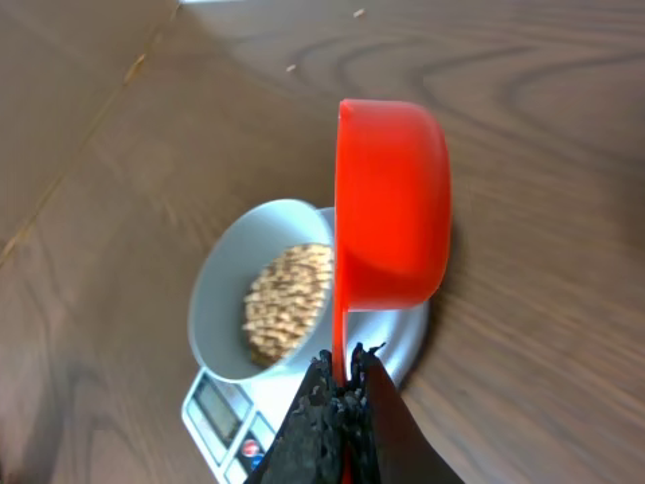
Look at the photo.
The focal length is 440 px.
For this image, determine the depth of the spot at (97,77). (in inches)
34.3 inches.

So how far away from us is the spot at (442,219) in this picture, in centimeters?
10.2 centimeters.

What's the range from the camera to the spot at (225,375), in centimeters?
26.3 centimeters.

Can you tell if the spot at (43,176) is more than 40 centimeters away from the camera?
Yes.

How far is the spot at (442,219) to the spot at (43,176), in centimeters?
97.6 centimeters.

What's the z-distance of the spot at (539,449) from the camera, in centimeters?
22.1 centimeters.

